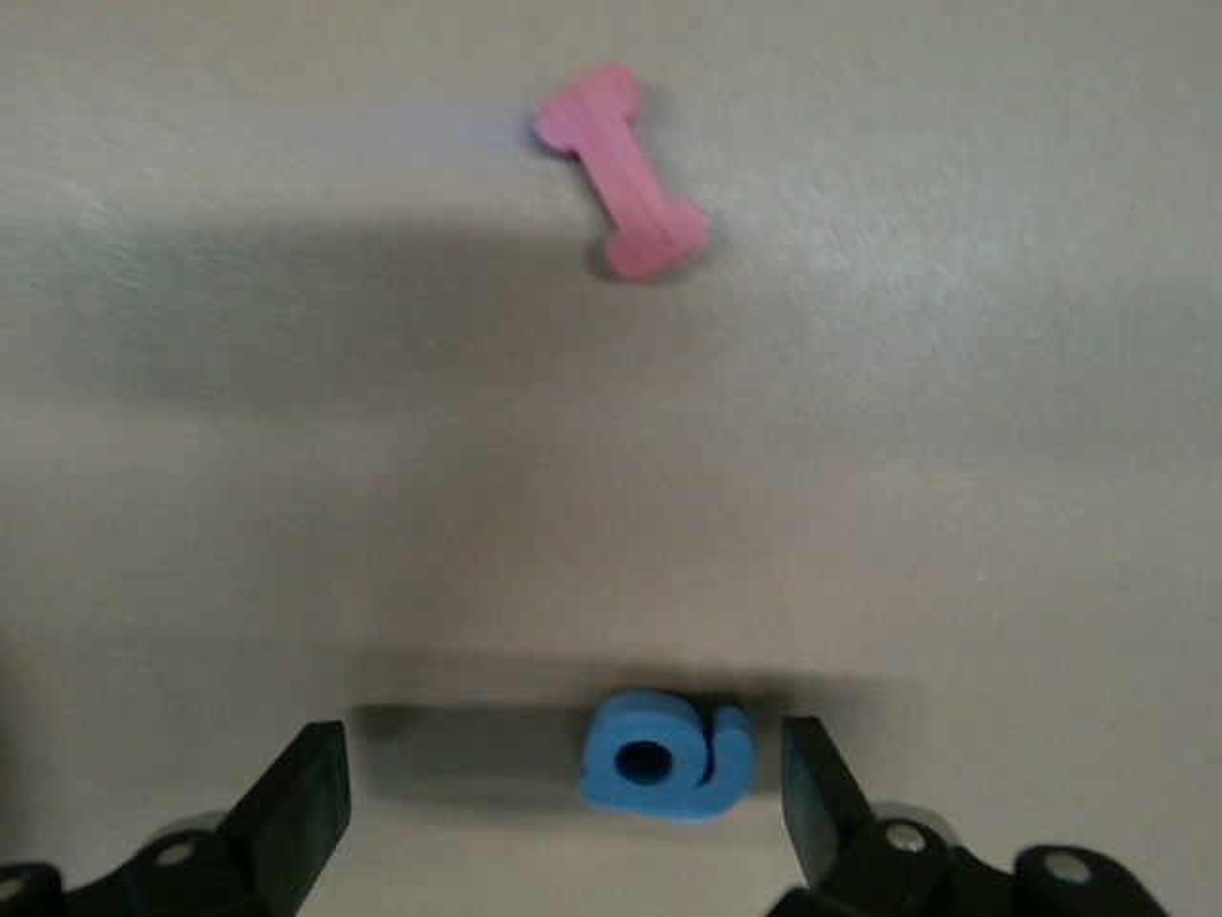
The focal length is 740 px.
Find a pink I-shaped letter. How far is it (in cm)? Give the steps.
Position in the image: (621, 172)
Edges: (572, 83), (675, 266)
Apparent size = √((675 − 572)² + (266 − 83)²) = 210 px
True size ≈ 3.3 cm
Distance = focal length × true size ÷ apparent size = 740 × 3.3 ÷ 210 = 11.6 cm
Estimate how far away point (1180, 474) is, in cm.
13.5
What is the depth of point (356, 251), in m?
0.126
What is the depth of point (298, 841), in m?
0.125
